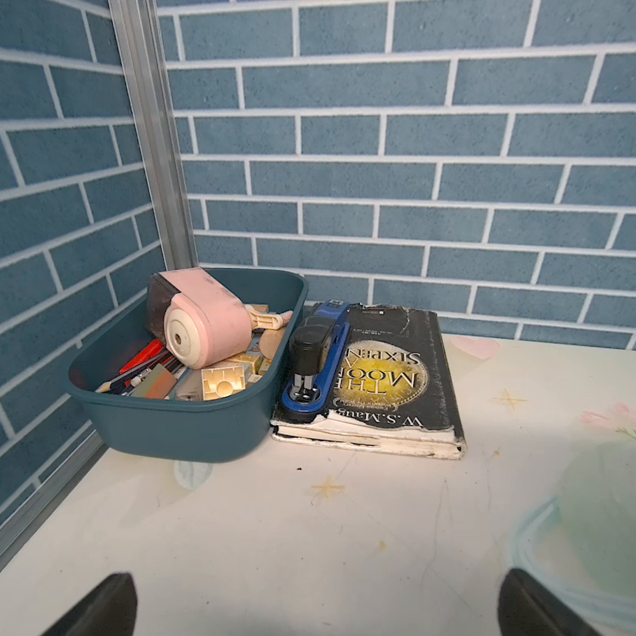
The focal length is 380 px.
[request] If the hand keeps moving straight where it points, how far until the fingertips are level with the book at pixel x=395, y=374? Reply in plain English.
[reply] Measured along the approach axis, the fingertips are short of the book at pixel x=395, y=374 by 23.9 centimeters.
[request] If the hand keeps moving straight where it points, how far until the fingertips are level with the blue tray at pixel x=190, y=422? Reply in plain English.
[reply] Measured along the approach axis, the fingertips are short of the blue tray at pixel x=190, y=422 by 14.9 centimeters.
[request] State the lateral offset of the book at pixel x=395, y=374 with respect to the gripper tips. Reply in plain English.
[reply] The left/right gap between the gripper fingers and the book at pixel x=395, y=374 measures 7.2 centimeters to the right.
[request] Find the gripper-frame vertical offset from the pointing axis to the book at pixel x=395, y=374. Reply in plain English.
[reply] The up/down offset of the book at pixel x=395, y=374 from the tool axis, in the gripper's own frame, is 7.6 centimeters down.
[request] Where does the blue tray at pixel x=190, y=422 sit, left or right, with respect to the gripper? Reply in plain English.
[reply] To center on the blue tray at pixel x=190, y=422, the arm must translate left.
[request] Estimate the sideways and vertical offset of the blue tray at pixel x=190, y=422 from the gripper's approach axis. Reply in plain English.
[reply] The alignment correction needed for the blue tray at pixel x=190, y=422 in the gripper's frame is 8.4 centimeters to the left and 6.1 centimeters down.
